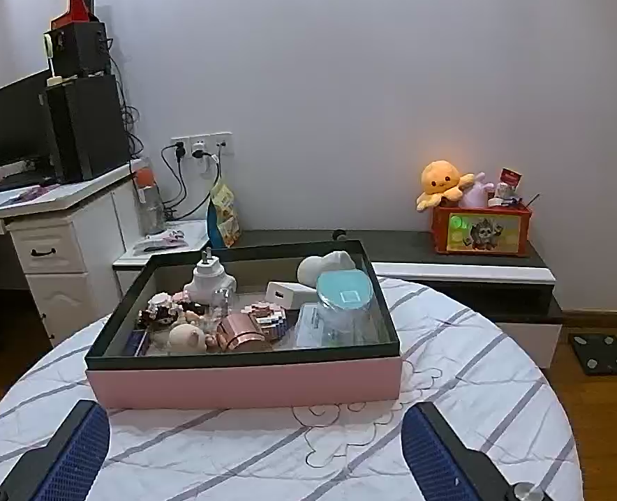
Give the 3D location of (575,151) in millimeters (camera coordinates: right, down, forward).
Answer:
(1012, -393, 1368)

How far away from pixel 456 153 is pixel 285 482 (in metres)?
1.405

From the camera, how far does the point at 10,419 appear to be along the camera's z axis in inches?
12.90

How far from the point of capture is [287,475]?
289 mm

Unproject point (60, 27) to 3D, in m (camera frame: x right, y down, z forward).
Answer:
(-0.829, -0.817, 1.182)

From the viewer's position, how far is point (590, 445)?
1028 mm

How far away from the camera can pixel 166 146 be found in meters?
1.611

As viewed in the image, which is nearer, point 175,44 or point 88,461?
point 88,461

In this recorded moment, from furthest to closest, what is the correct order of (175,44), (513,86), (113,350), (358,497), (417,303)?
(175,44), (513,86), (417,303), (113,350), (358,497)

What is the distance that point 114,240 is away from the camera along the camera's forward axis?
1417mm

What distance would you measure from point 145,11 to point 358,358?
160.8cm

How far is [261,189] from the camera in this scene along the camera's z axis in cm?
162.9

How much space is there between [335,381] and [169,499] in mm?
166

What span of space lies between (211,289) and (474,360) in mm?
311

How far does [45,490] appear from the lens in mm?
66

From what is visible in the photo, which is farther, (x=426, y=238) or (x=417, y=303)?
(x=426, y=238)

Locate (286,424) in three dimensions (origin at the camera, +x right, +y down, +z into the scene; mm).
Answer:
(-16, 145, 340)

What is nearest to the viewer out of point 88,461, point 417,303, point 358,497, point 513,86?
point 88,461

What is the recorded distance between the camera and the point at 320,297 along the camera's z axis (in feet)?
1.309

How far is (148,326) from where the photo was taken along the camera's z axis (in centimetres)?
46.9

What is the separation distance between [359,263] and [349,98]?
1066 millimetres

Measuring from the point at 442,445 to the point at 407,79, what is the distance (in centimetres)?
148.7

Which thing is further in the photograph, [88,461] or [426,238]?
[426,238]
